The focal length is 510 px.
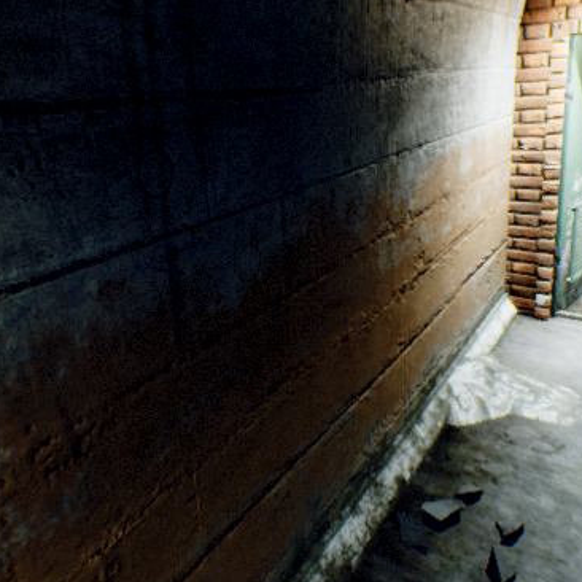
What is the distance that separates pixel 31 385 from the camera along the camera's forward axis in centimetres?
98

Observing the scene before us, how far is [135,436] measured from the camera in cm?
126

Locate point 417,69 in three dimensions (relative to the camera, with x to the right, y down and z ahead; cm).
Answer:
(58, -103, 232)

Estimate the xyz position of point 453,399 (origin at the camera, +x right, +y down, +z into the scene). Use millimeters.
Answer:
(920, 601, 3256)

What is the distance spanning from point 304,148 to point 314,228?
28cm

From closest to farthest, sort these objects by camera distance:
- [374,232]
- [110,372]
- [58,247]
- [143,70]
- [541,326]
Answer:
[58,247] < [143,70] < [110,372] < [374,232] < [541,326]

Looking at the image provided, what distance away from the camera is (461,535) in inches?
98.0

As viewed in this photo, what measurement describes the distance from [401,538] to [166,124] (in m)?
2.07

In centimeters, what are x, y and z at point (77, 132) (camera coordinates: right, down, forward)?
(-43, -32, 95)

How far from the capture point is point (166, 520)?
1.41 m

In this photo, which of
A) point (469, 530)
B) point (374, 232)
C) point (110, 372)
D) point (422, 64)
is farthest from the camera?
point (469, 530)

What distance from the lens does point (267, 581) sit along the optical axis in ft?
6.33

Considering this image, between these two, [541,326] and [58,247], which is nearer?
[58,247]

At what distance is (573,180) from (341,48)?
3085mm

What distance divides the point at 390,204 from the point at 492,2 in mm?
1708

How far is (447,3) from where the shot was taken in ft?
8.08

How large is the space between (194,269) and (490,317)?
3.26 metres

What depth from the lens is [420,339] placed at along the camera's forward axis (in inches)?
114

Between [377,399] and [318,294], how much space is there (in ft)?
2.75

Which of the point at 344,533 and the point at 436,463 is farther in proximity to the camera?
the point at 436,463

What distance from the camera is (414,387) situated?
9.60ft

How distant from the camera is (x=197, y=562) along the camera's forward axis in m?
1.56
